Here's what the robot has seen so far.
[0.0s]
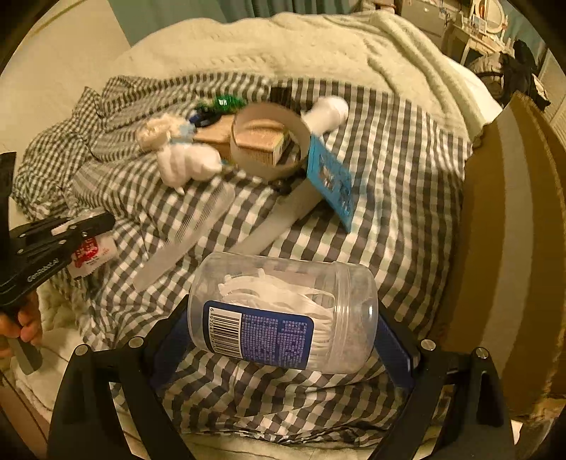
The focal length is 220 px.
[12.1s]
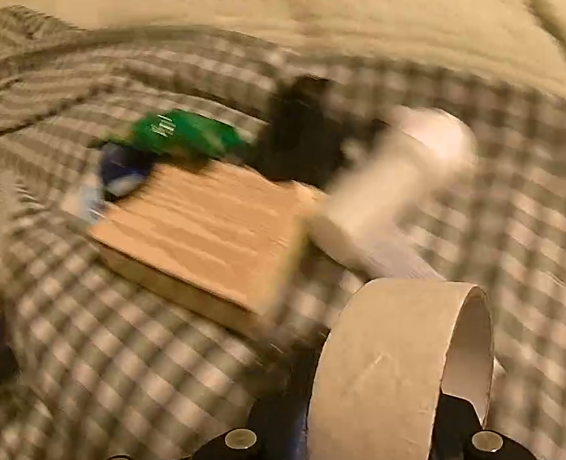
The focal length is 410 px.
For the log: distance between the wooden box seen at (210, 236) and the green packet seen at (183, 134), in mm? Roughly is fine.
65mm

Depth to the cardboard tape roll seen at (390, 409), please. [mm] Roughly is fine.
75mm

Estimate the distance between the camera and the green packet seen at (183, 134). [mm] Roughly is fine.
217mm

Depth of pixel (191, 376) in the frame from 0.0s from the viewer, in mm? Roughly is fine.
151mm

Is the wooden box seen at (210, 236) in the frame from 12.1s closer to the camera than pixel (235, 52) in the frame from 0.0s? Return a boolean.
True

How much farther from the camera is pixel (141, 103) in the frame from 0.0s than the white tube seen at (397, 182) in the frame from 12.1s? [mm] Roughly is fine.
170mm

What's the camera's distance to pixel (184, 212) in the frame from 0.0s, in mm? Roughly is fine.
210mm

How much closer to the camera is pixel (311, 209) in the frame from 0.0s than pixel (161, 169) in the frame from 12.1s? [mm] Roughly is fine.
37mm

